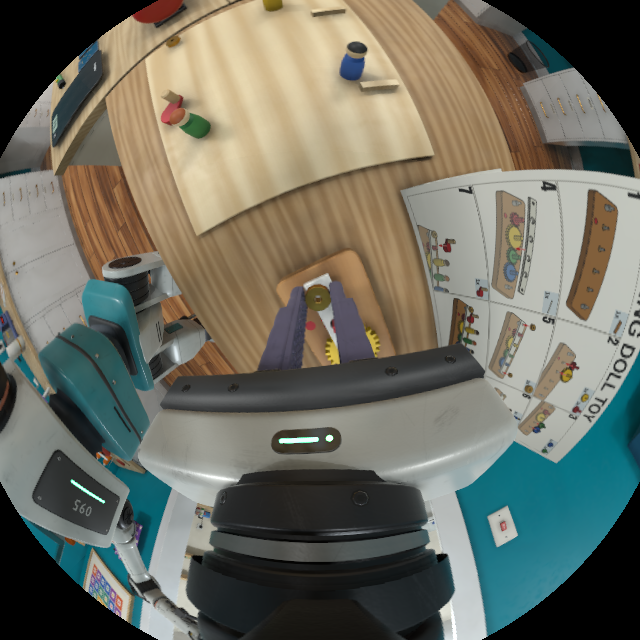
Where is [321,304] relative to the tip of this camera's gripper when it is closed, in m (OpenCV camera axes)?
(0.003, 0.009, -0.006)

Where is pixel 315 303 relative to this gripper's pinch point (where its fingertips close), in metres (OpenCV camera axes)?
(-0.002, 0.008, -0.007)

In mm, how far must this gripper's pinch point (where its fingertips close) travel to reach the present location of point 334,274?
58

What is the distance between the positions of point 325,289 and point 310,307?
23 mm

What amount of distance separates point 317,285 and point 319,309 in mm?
23

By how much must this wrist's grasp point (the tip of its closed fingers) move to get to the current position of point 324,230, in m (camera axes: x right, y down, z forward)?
(0.007, -0.087, 0.044)

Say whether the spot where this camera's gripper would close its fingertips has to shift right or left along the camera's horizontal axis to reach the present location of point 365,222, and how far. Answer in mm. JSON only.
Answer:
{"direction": "right", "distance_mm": 58}

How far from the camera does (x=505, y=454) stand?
41.2 cm

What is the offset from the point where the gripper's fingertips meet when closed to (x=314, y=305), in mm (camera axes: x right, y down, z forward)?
(-3, 10, -6)

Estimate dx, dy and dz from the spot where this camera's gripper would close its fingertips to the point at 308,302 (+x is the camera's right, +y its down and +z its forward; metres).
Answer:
(-0.009, 0.007, -0.007)

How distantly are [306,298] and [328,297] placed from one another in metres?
0.02

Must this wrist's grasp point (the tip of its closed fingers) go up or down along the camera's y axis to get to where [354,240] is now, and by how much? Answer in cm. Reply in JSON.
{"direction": "up", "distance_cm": 7.6}

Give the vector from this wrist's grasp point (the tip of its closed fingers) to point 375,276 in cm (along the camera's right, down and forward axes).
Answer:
(7.6, -3.5, 7.2)

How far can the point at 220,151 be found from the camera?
7.44 inches

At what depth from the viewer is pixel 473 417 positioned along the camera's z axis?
46mm

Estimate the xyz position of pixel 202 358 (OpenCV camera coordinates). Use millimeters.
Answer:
(-877, 287, 1432)

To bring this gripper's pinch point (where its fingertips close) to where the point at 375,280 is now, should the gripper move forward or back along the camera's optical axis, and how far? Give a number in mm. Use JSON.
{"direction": "forward", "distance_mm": 75}

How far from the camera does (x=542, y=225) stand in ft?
0.33

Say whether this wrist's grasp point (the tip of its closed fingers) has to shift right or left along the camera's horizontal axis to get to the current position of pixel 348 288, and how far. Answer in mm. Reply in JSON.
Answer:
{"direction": "right", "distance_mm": 37}

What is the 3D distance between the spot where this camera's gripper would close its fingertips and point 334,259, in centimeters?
6.2
